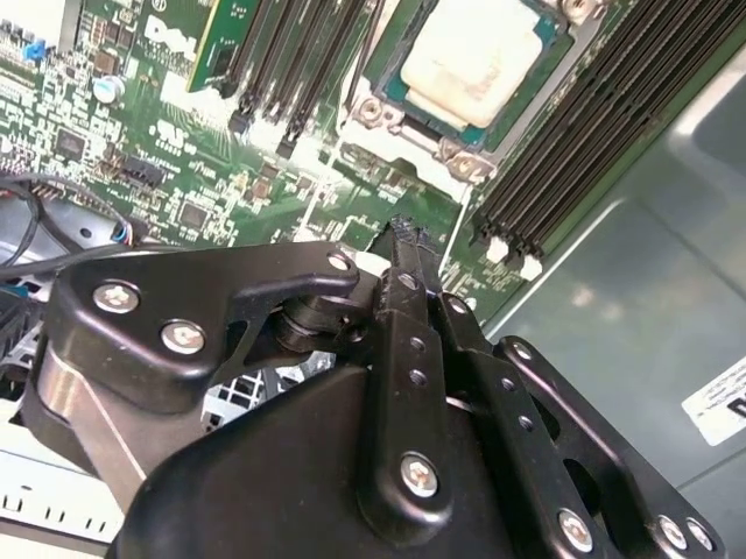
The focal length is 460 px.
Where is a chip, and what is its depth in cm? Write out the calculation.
Position in the image: (68, 146)
Edges: (56, 141), (84, 150)
Span in pixels = √((84 - 56)² + (150 - 141)²) = 29 px
Real span ≈ 1.2 cm
Distance = focal length · real span / span in pixels = 460 · 1.2 / 29 = 19.0 cm
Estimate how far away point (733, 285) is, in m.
0.14
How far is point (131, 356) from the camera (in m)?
0.06
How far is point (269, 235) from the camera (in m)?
0.23
